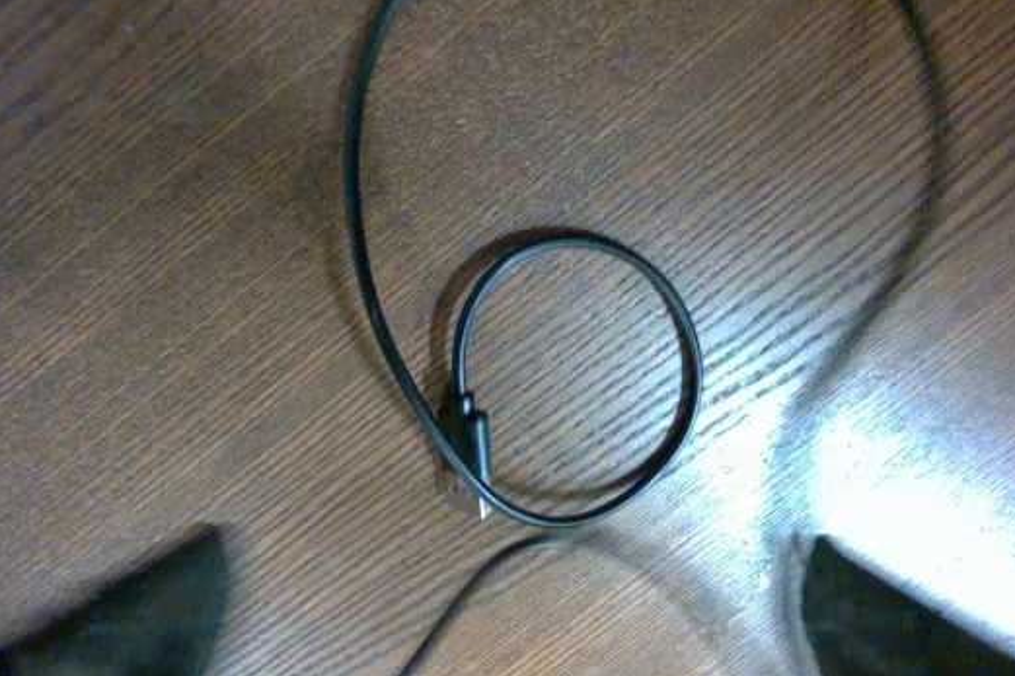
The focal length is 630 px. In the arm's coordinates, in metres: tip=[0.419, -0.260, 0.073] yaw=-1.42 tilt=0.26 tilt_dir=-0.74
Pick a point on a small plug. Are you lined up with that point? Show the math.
Small plug: at (462, 421)
Spot straight below the gripper: (462, 387)
Error right in the image ~ 0.000 m
Error up in the image ~ -0.009 m
Image right, in the arm's axes = (cos(yaw), sin(yaw)) = (cos(-1.42), sin(-1.42)) = (0.150, -0.989)
Image up, in the arm's axes = (-sin(yaw), cos(yaw)) = (0.989, 0.150)
Move = error right * image right + error up * image up = 0.000 * (0.150, -0.989) + (-0.009) * (0.989, 0.150) = (-0.009, -0.001) m
Goal = tip + move = (0.419, -0.260) + (-0.009, -0.001) = (0.410, -0.261) m
Length of the move = sqrt((-0.009)**2 + (-0.001)**2) = 0.009 m
Lined up (within 0.02 m)? 0.009 < 0.02, so yes
